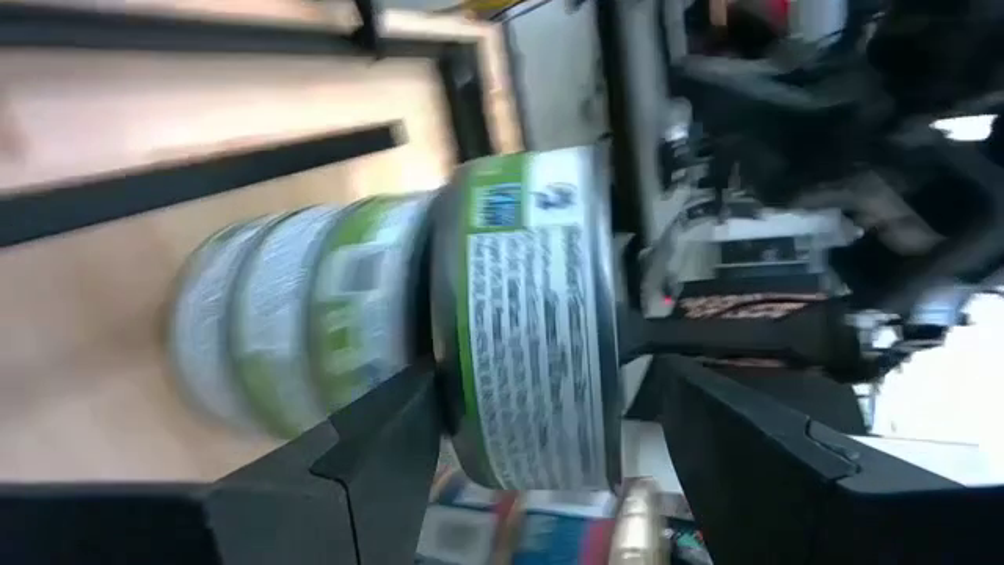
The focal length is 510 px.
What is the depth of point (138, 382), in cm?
15.3
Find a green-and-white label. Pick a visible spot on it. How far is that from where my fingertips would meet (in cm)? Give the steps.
Where the fingertips would meet: at (553, 376), depth ≈ 11.0 cm
Green-and-white label: at (527, 297), depth ≈ 9.7 cm
Forward = object depth - fingertip depth = 9.7 - 11.0 = -1.3 cm
Right of the fingertips ≈ -0.6 cm
Down from the fingertips ≈ -1.7 cm
Total distance = √(forward² + right² + down²) = √((-1.3)² + (-0.6)² + (-1.7)²) = 2.2 cm
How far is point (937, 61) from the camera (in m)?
0.213
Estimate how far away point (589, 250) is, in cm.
9.9
